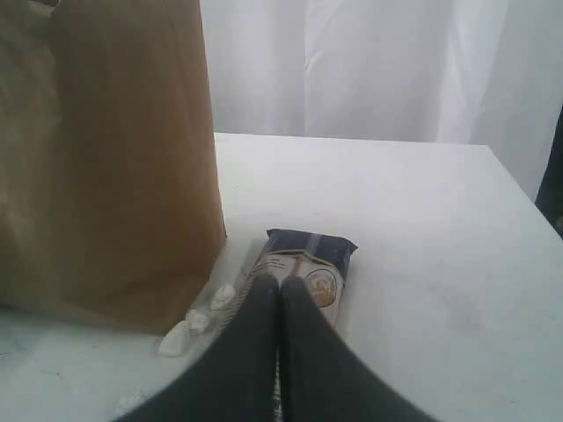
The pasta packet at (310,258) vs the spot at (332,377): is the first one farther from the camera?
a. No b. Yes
b
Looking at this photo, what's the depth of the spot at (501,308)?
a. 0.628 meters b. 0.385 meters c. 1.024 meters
b
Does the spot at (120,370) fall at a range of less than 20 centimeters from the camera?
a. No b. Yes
a
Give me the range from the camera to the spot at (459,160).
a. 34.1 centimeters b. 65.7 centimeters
b
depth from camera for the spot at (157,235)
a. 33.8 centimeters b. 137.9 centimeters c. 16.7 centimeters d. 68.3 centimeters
a
